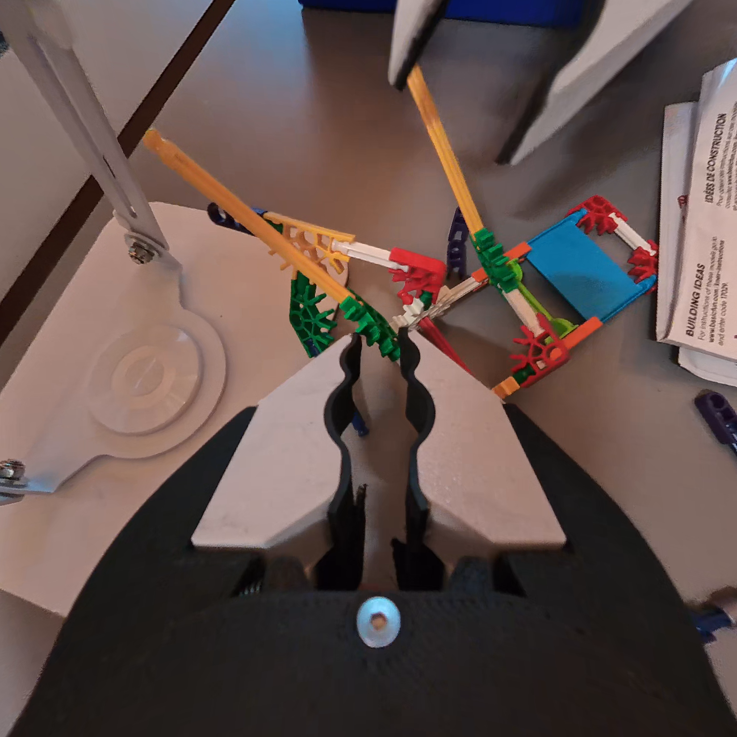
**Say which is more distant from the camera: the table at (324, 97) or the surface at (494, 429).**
The more distant is the table at (324, 97).

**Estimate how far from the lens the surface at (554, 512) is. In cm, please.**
Around 6.6 cm.

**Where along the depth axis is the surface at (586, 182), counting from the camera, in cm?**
21.8 cm.

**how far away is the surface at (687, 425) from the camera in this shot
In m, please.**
0.167 m.

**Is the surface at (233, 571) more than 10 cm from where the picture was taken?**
No

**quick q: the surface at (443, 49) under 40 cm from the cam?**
Yes

